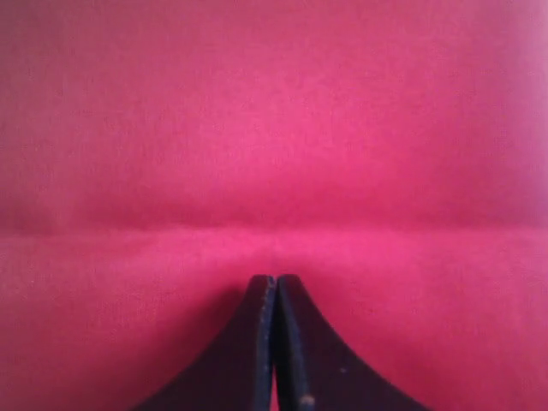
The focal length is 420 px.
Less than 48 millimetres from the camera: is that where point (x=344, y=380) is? no
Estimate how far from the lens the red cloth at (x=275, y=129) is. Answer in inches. 5.1 inches
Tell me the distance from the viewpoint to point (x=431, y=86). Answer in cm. 13.7 centimetres
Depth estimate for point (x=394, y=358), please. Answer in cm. 12.1 centimetres
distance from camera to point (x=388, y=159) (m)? 0.134 metres
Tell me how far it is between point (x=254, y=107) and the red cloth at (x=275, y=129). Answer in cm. 0.9 centimetres
